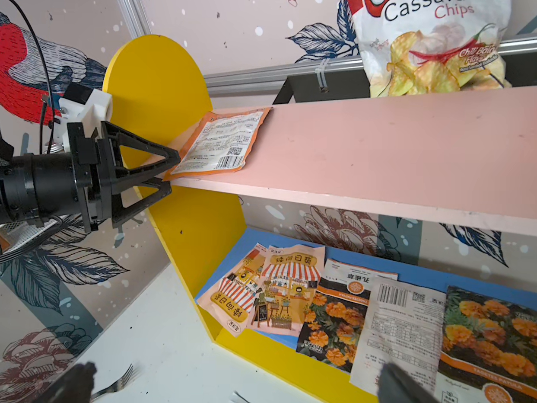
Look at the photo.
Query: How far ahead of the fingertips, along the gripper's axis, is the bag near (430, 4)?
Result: Still 34.0 centimetres.
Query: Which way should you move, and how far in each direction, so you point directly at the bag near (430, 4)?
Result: Adjust 22.7 centimetres right and 13.7 centimetres up.
